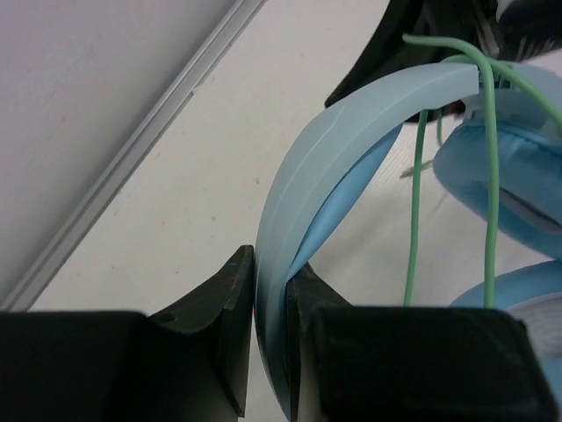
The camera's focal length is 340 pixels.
### Let me know the depth of pixel (283, 72). I need it in inches. Digits only.
22.0

### Please verify whether the lens is less than 40 inches from pixel (131, 31).
yep

### which of pixel (543, 140) and pixel (12, 276) does the camera see from farther away
pixel (12, 276)

### Along the viewing direction, how far away is pixel (319, 105)? I need it in inches. Digits only.
21.2

### From this vantage point, how far off is pixel (280, 81)? I need it in inches. Digits only.
21.9

### What's the distance to pixel (167, 229) from the camera position? I need it in inches. Digits only.
21.2

### How long would a straight line from pixel (12, 276) to pixel (131, 31) be? I need it in inches. Digits only.
17.6

